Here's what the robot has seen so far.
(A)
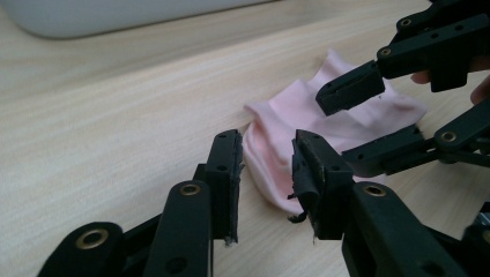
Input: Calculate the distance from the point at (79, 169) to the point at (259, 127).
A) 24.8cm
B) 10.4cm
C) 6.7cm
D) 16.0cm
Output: B) 10.4cm
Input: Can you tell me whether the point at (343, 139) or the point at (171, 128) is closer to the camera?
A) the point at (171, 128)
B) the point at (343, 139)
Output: A) the point at (171, 128)
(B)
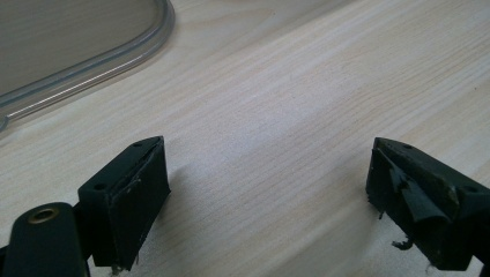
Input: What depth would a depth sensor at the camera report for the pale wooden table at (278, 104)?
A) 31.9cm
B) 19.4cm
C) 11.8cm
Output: C) 11.8cm
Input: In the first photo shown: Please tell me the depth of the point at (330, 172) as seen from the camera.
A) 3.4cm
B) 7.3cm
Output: B) 7.3cm
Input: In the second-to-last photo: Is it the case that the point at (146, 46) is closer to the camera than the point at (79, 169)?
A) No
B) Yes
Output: A) No
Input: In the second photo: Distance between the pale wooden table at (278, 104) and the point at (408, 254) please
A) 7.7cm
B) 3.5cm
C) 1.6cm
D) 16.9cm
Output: A) 7.7cm
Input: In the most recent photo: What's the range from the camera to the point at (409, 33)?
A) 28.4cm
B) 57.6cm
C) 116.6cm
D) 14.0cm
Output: D) 14.0cm
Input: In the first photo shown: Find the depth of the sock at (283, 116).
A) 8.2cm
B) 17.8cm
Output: B) 17.8cm
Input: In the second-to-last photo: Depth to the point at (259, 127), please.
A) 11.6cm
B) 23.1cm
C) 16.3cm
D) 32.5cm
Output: C) 16.3cm
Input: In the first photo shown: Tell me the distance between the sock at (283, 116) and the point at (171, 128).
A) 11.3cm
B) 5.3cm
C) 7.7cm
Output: C) 7.7cm
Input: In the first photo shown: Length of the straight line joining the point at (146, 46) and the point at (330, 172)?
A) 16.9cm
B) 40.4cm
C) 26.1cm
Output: A) 16.9cm
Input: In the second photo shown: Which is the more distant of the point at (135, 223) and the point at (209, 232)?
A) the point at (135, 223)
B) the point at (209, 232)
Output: B) the point at (209, 232)
